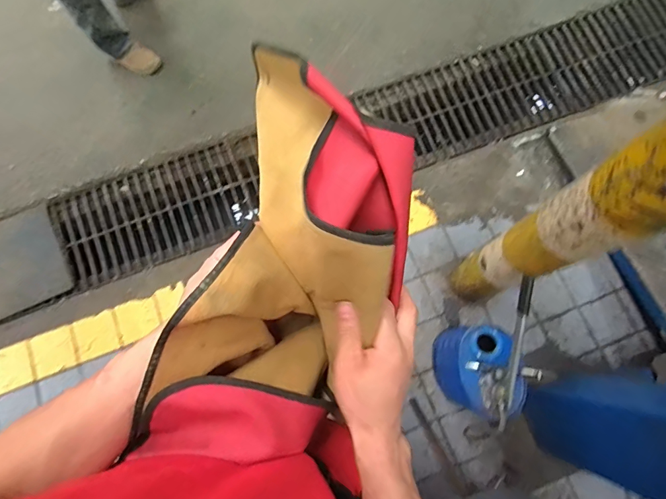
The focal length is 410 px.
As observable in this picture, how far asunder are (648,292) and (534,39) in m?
1.103

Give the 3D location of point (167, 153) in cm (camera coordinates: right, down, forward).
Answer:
(-71.5, -41.6, 179.4)

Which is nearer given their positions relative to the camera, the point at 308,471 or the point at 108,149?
the point at 308,471

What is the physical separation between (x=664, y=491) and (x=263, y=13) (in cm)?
218.6

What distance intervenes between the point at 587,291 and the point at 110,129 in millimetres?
2023

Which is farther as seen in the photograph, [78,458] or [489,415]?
[489,415]

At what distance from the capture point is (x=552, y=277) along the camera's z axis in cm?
151.8

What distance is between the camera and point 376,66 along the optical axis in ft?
5.792

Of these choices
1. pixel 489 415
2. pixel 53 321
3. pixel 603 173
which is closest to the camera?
pixel 603 173

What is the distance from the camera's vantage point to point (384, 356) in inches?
16.32

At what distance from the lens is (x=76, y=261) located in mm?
1690

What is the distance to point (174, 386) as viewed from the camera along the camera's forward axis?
394mm

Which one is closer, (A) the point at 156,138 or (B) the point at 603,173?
(B) the point at 603,173

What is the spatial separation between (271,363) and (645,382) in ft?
3.896

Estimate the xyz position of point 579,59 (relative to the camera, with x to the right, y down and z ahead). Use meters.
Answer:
(1.006, -0.779, 1.697)

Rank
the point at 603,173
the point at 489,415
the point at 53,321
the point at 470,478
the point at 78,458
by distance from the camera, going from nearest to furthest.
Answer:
1. the point at 78,458
2. the point at 603,173
3. the point at 489,415
4. the point at 470,478
5. the point at 53,321

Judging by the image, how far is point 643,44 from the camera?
1.672m

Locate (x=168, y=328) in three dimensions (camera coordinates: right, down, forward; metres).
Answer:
(-0.139, 0.067, 0.351)

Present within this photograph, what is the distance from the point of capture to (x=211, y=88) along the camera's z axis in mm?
1822

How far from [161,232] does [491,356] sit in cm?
134.0

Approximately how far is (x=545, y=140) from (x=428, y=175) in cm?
46.6

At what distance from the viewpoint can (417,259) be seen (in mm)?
1521

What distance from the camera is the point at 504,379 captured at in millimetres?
1068
